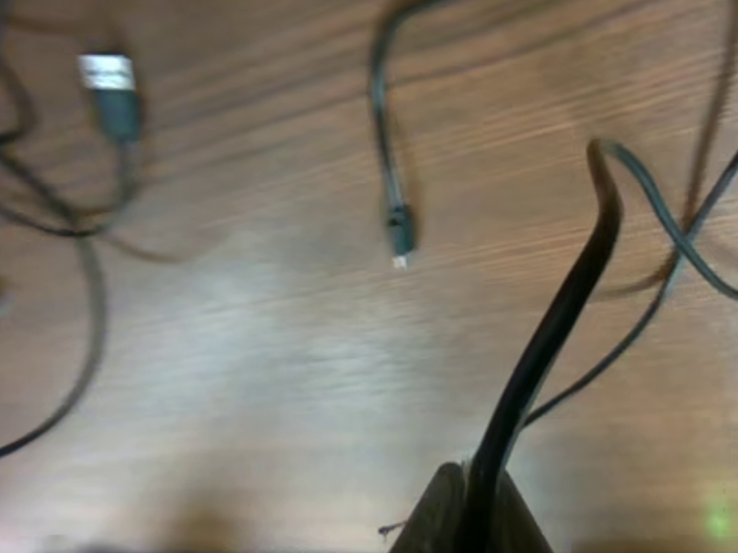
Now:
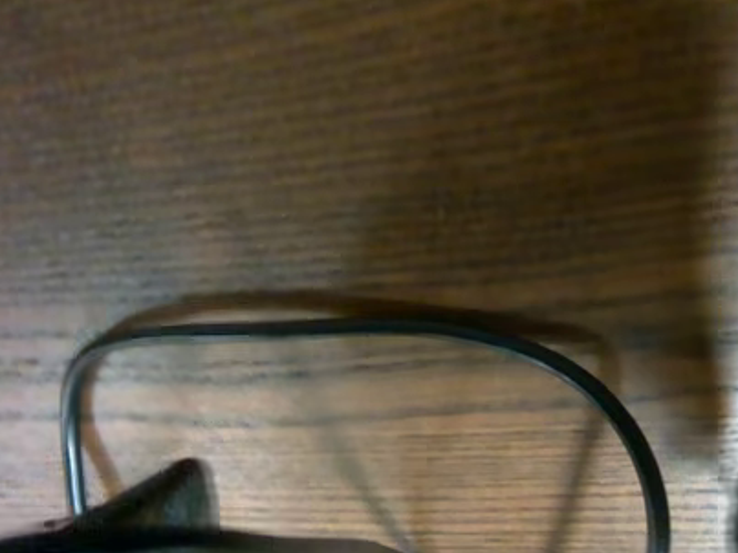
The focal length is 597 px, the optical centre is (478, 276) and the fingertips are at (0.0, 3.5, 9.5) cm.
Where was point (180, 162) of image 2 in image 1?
out of view
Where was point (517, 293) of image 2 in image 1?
out of view
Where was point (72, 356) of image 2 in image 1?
[370, 40]
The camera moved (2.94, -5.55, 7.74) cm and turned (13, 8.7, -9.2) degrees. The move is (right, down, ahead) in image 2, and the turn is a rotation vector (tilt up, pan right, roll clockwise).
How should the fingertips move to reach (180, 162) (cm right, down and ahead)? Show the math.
Same point in image 1: out of view, so can't triangulate
Depth by eye ≈ 10.0 cm
Right of the camera = (x − centre x) × depth ÷ focal length = (180 − 478) × 10.0 ÷ 597 = -5.0 cm
Down from the camera = (y − centre y) × depth ÷ focal length = (162 − 276) × 10.0 ÷ 597 = -1.9 cm
Offset = (right, down, depth) − fingertips = (-5.0, -1.9, 10.0) − (0.0, 3.5, 9.5) = (-5.0, -5.4, 0.5) cm
If I closed now, would that point be between the fingertips? no
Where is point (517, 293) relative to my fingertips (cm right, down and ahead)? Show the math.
Same point in image 1: out of view, so can't triangulate
Depth by eye ≈ 9.9 cm
Right of the camera = (x − centre x) × depth ÷ focal length = (517 − 478) × 9.9 ÷ 597 = 0.6 cm
Down from the camera = (y − centre y) × depth ÷ focal length = (293 − 276) × 9.9 ÷ 597 = 0.3 cm
Offset = (right, down, depth) − fingertips = (0.6, 0.3, 9.9) − (0.0, 3.5, 9.5) = (0.6, -3.2, 0.4) cm
If I closed now, would that point be between the fingertips? no
